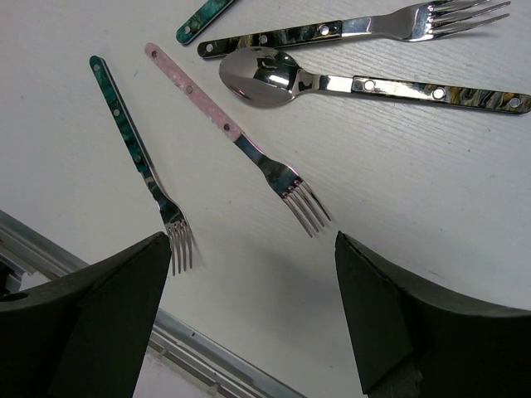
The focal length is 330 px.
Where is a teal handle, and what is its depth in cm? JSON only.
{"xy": [105, 82], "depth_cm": 29.4}
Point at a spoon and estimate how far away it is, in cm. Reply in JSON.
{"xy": [262, 75], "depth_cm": 23.5}
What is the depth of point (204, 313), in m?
0.31
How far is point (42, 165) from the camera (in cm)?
34.3
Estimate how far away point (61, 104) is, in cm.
32.2
